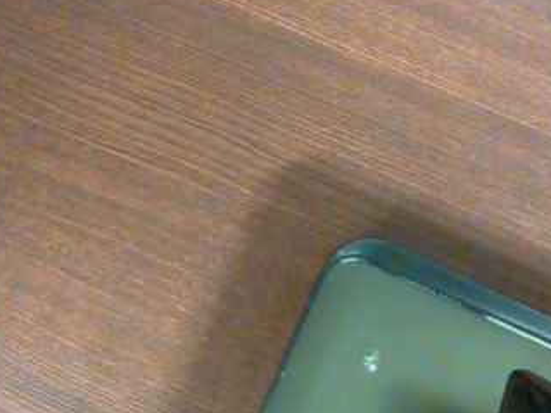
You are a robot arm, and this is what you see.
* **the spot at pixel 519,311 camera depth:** 283 mm
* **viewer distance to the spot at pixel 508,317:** 300 mm
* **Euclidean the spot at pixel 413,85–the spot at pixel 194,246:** 155 mm
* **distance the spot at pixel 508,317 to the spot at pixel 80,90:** 262 mm
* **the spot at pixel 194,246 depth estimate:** 304 mm
